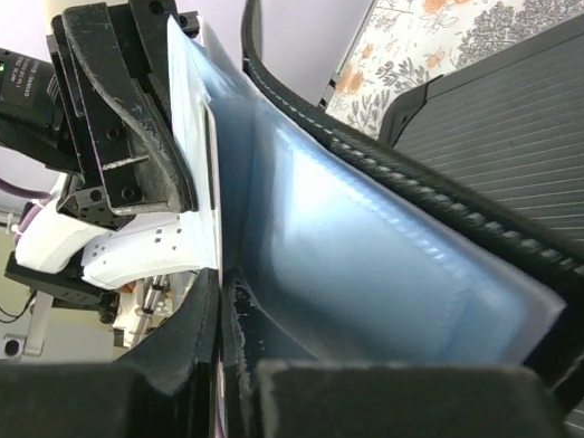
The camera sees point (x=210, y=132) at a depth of 14.0 cm.
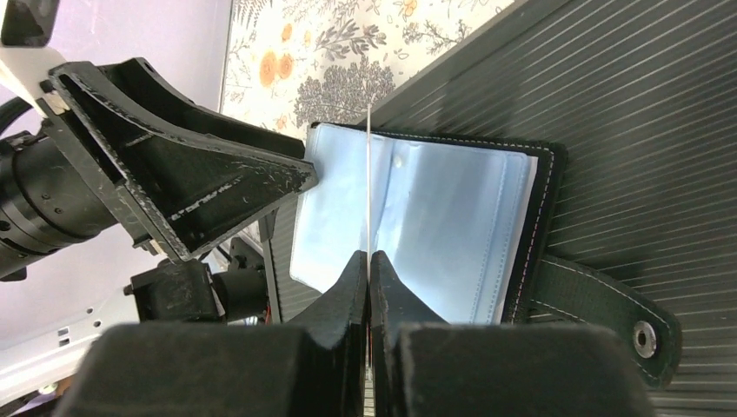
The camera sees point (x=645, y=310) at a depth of 11.6 cm.
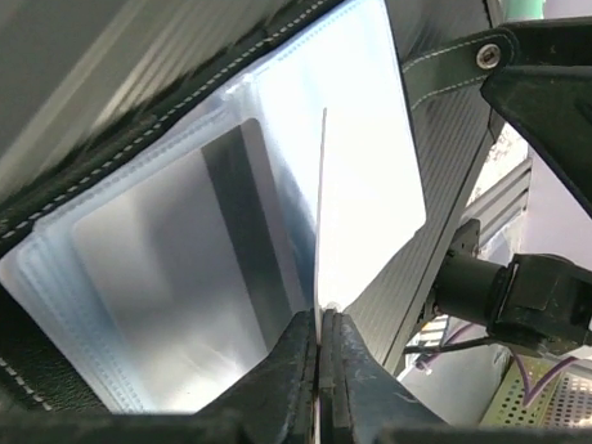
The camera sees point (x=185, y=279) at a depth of 13.2 cm.
